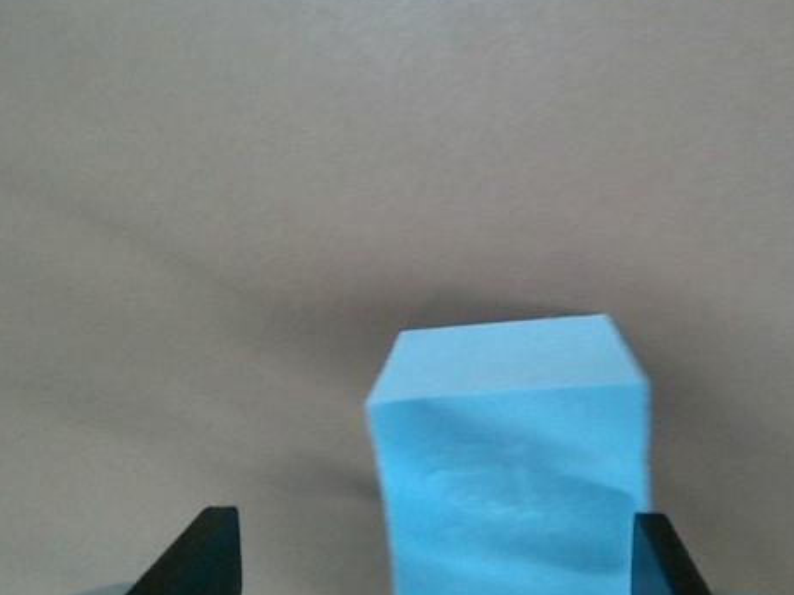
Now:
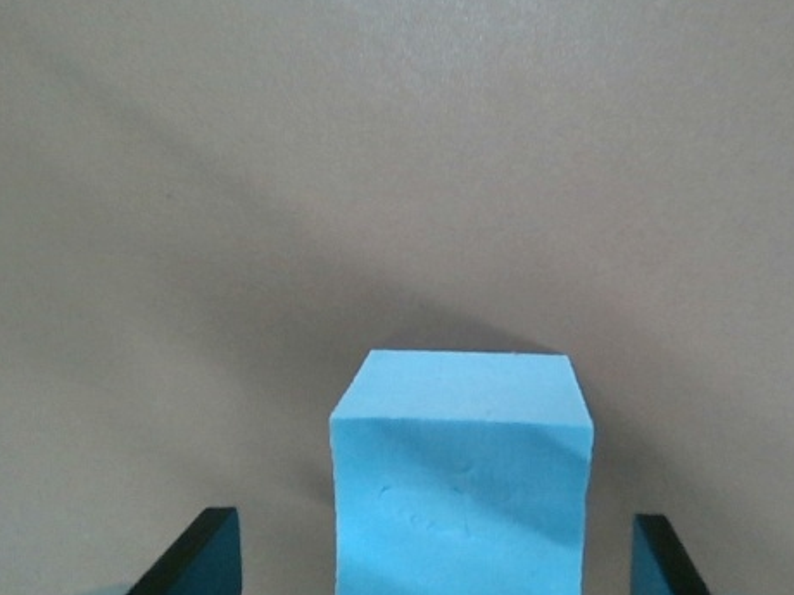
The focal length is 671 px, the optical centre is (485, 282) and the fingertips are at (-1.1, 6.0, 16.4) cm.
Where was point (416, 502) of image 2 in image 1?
[467, 481]
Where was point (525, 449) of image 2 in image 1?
[575, 414]
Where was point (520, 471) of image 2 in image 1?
[573, 437]
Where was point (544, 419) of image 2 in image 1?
[591, 382]
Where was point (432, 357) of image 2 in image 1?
[464, 332]
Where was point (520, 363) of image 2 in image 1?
[558, 327]
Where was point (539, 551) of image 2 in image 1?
[600, 519]
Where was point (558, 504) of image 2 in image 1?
[615, 467]
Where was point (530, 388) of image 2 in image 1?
[572, 352]
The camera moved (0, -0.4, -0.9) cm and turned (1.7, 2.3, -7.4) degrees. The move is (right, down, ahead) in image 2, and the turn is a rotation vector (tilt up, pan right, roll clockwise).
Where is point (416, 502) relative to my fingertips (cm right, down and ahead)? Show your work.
Same point in image 1: (467, 481)
Lens distortion: small
Without the rotation = (467, 481) rotated by (-1.7, -2.3, 7.4) degrees = (413, 498)
Disparity in y = 498 - 502 = -4 px, too small to triangulate
Depth by eye ≈ 15.6 cm
Right of the camera = (x - centre x) * depth / focal length = (416 - 485) * 15.6 / 671 = -1.6 cm
Down from the camera = (y - centre y) * depth / focal length = (502 - 282) * 15.6 / 671 = 5.1 cm
Offset = (right, down, depth) - fingertips = (-1.6, 5.1, 15.6) - (-1.1, 6.0, 16.4) = (-0.5, -0.9, -0.8) cm
Between the fingers? yes
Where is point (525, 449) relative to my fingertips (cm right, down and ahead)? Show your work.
Same point in image 1: (575, 414)
Lens distortion: small
Without the rotation = (575, 414) rotated by (-1.7, -2.3, 7.4) degrees = (529, 443)
Disparity in y = 443 - 449 = -6 px, too small to triangulate
Depth by eye ≈ 15.4 cm
Right of the camera = (x - centre x) * depth / focal length = (525 - 485) * 15.4 / 671 = 0.9 cm
Down from the camera = (y - centre y) * depth / focal length = (449 - 282) * 15.4 / 671 = 3.8 cm
Offset = (right, down, depth) - fingertips = (0.9, 3.8, 15.4) - (-1.1, 6.0, 16.4) = (2.0, -2.2, -1.0) cm
Between the fingers? no
